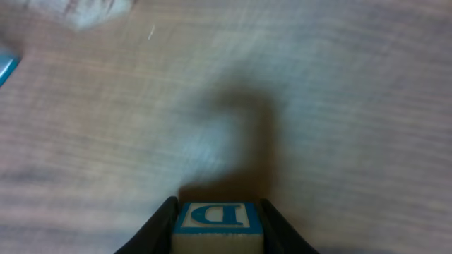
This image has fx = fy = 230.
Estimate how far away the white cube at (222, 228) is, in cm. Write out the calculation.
True size ≈ 2.8 cm
Edge pixels: (174, 228), (261, 228)
Apparent size = 261 - 174 = 87 px
Depth = focal length × true size / apparent size = 230 × 2.8 / 87 = 7.4 cm
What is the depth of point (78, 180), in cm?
10.5
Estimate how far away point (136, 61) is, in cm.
10.0
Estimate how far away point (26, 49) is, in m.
0.106
